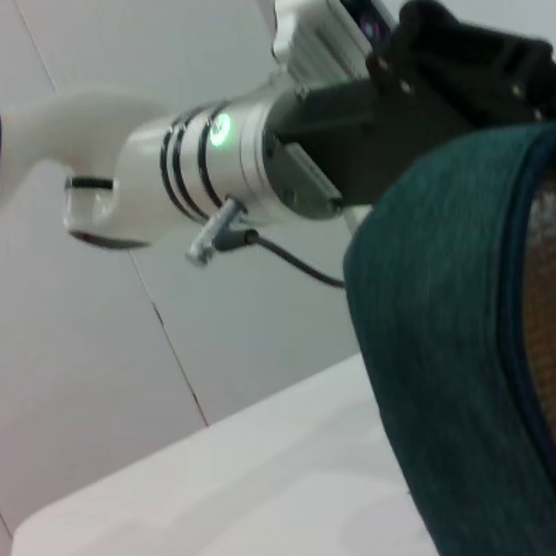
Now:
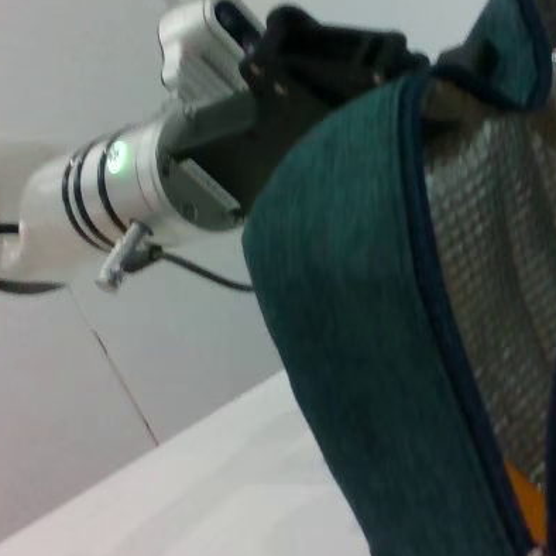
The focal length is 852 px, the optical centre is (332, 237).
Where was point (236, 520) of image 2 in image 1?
[301, 506]
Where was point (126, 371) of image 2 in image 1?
[182, 345]
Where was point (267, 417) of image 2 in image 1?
[332, 405]
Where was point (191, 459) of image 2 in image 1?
[254, 440]
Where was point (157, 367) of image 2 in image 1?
[212, 344]
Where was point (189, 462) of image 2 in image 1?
[252, 442]
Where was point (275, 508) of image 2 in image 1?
[343, 500]
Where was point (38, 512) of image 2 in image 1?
[86, 475]
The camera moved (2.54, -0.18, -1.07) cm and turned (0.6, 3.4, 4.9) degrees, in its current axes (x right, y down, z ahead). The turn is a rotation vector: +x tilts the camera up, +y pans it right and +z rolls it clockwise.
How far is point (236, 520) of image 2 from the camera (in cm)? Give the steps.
Match in image 1: (301, 506)
Lens distortion: small
With the camera's turn undone = (301, 506) rotated by (-0.6, -3.4, -4.9) degrees = (274, 521)
Shift in x = 274 - 236 = 38 px
Pixels from centre = 274 - 332 = -58 px
Depth = (focal length × move right - pixels from centre × move ahead) / shift = (852 × 2.54 - (-58) × (-1.07)) / 38 = (2164.08 - 62.06) / 38 = 2102.02 / 38 = 55.3 cm
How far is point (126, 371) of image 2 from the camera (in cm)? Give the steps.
Match in image 1: (182, 345)
Lens distortion: small
With the camera's turn undone = (182, 345) rotated by (-0.6, -3.4, -4.9) degrees = (139, 370)
Shift in x = 139 - 126 = 13 px
Pixels from centre = 139 - 332 = -193 px
Depth = (focal length × move right - pixels from centre × move ahead) / shift = (852 × 2.54 - (-193) × (-1.07)) / 13 = (2164.08 - 206.51) / 13 = 1957.57 / 13 = 150.6 cm
